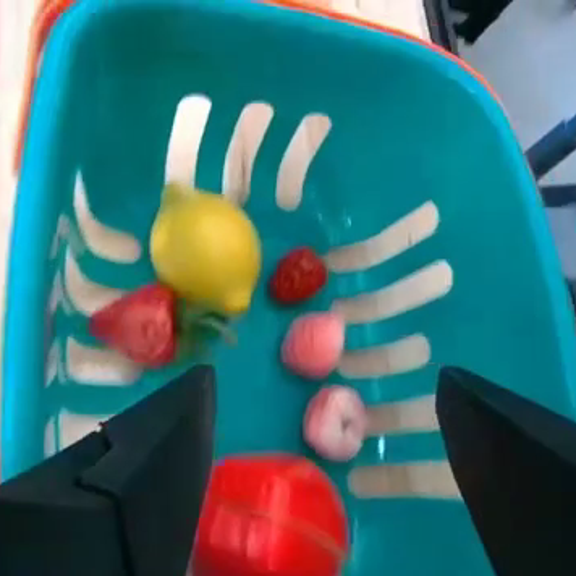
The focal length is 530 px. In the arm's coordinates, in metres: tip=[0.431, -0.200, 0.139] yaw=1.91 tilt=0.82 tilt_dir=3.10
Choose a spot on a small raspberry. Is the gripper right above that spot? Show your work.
Small raspberry: pixel (300, 275)
Spot straight below the gripper: (192, 452)
Gap right in the picture ≈ 0.039 m
Gap up in the picture ≈ 0.077 m
Picture right, in the arm's axes = (cos(yaw), sin(yaw)) = (cos(1.91), sin(1.91)) = (-0.333, 0.943)
Picture up, in the arm's axes = (-sin(yaw), cos(yaw)) = (-0.943, -0.333)
Move = gap right * picture right + gap up * picture up = 0.039 * (-0.333, 0.943) + 0.077 * (-0.943, -0.333) = (-0.086, 0.011) m
New position = tip + move = (0.431, -0.200) + (-0.086, 0.011) = (0.345, -0.189) m
Length of the move = sqrt((-0.086)^2 + 0.011^2) = 0.087 m
Lined up (within 0.02 m)? 0.087 >= 0.02, so no
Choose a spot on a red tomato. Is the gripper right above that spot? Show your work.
Red tomato: pixel (267, 510)
Spot straight below the gripper: (192, 452)
Gap right in the picture ≈ 0.013 m
Gap up in the picture ≈ -0.023 m
Picture right, in the arm's axes = (cos(yaw), sin(yaw)) = (cos(1.91), sin(1.91)) = (-0.333, 0.943)
Picture up, in the arm's axes = (-sin(yaw), cos(yaw)) = (-0.943, -0.333)
Move = gap right * picture right + gap up * picture up = 0.013 * (-0.333, 0.943) + (-0.023) * (-0.943, -0.333) = (0.017, 0.020) m
New position = tip + move = (0.431, -0.200) + (0.017, 0.020) = (0.448, -0.180) m
Length of the move = sqrt(0.017^2 + 0.020^2) = 0.026 m
Lined up (within 0.02 m)? 0.026 >= 0.02, so no
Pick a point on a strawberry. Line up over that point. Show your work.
Strawberry: pixel (139, 322)
Spot straight below the gripper: (192, 452)
Gap right in the picture ≈ -0.031 m
Gap up in the picture ≈ 0.044 m
Picture right, in the arm's axes = (cos(yaw), sin(yaw)) = (cos(1.91), sin(1.91)) = (-0.333, 0.943)
Picture up, in the arm's axes = (-sin(yaw), cos(yaw)) = (-0.943, -0.333)
Move = gap right * picture right + gap up * picture up = -0.031 * (-0.333, 0.943) + 0.044 * (-0.943, -0.333) = (-0.031, -0.044) m
New position = tip + move = (0.431, -0.200) + (-0.031, -0.044) = (0.400, -0.244) m
Length of the move = sqrt((-0.031)^2 + (-0.044)^2) = 0.054 m
Lined up before moving (within 0.02 m)? 0.054 >= 0.02, so no
